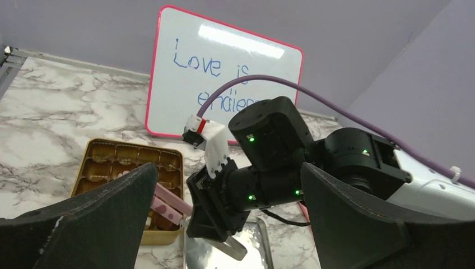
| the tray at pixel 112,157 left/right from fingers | Left: 24.2 cm |
